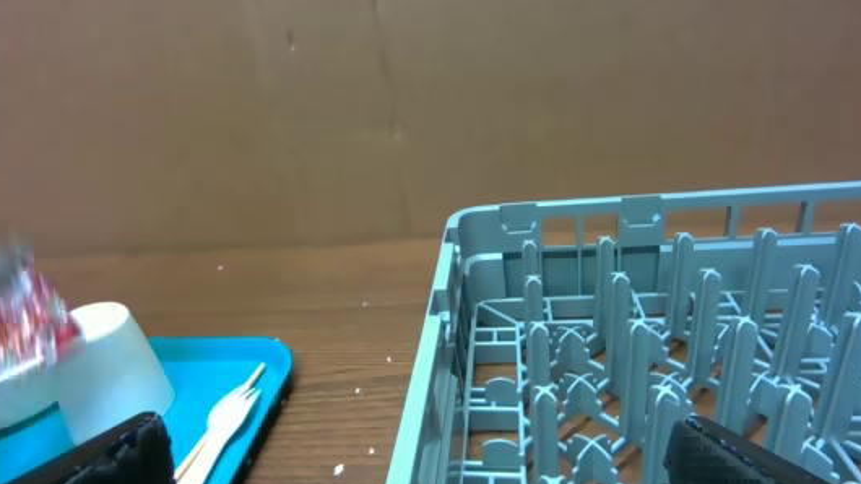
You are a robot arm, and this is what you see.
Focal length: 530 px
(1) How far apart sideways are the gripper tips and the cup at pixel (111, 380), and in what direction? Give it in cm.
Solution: Approximately 21.6 centimeters left.
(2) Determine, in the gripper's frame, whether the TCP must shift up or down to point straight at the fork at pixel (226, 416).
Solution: The gripper should go down.
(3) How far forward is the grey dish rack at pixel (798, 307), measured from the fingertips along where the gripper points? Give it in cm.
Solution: About 20.6 centimeters.
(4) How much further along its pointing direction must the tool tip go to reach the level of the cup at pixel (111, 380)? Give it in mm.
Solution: About 220 millimeters, forward only.
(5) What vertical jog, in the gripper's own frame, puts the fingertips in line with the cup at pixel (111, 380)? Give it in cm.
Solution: Move the gripper 16.3 centimeters down.
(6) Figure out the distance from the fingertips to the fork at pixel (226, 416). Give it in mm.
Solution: I estimate 318 millimeters.
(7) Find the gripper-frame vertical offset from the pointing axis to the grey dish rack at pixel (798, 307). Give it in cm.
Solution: It's 9.4 centimeters down in the gripper's frame.
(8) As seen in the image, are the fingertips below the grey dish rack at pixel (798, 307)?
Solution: Yes.
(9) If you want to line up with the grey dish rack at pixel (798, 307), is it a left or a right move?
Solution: I'd say right.
